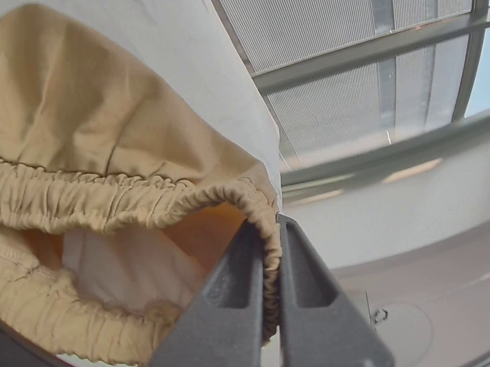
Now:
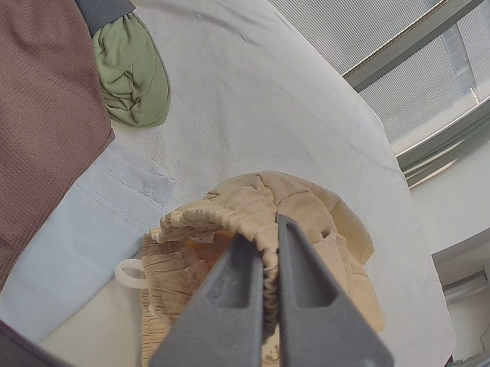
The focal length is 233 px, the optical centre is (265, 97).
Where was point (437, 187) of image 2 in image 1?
[321, 213]
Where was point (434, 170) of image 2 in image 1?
[322, 196]
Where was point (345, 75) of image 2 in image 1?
[256, 75]
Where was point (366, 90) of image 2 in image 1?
[274, 95]
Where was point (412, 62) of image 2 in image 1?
[326, 85]
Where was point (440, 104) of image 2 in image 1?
[344, 135]
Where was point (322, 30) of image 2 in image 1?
[246, 23]
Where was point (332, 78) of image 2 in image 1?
[232, 71]
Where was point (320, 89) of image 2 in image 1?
[202, 73]
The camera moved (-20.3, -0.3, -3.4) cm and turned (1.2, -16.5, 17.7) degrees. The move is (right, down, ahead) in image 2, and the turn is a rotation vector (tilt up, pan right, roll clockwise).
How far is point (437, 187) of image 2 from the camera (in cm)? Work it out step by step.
Same point in image 1: (321, 213)
Lens distortion: too large to triangulate
Depth: about 165.7 cm
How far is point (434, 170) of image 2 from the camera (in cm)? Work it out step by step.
Same point in image 1: (322, 196)
Lens distortion: too large to triangulate
Depth: about 173.6 cm
